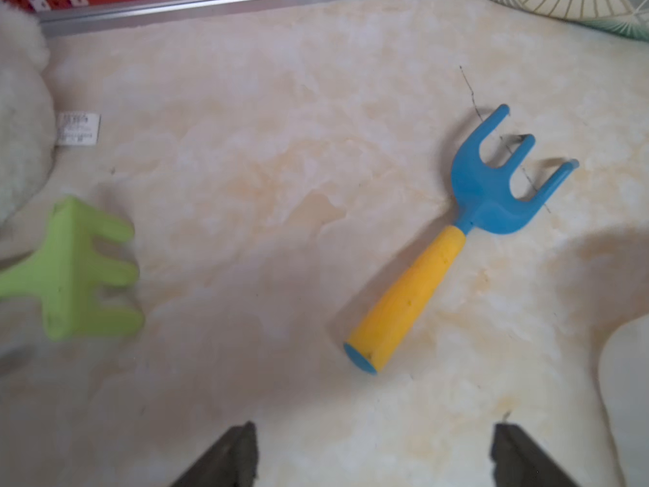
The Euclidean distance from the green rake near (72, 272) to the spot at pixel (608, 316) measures 32.4 centimetres.
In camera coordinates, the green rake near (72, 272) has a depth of 19.2 centimetres.
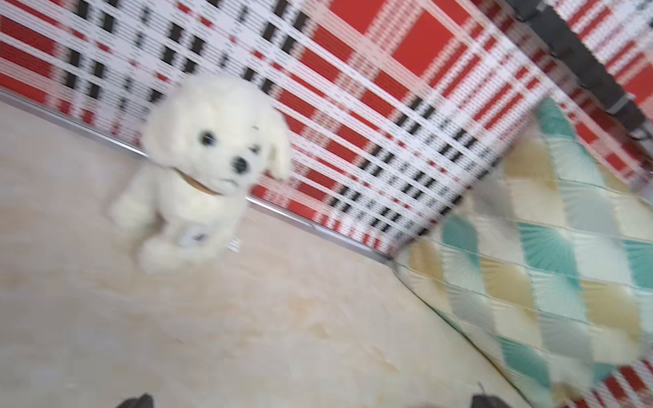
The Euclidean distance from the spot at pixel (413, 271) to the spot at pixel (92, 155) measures 58.7 centimetres.
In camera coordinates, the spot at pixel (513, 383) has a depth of 67.4 centimetres.
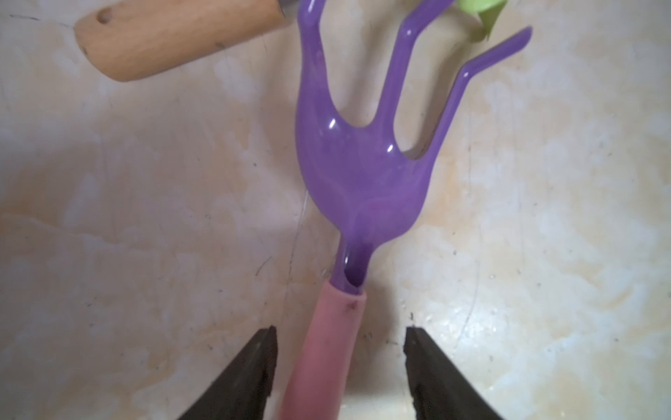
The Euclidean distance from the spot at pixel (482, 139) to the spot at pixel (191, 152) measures 13.9 centimetres.
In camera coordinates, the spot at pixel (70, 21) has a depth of 11.2 centimetres.
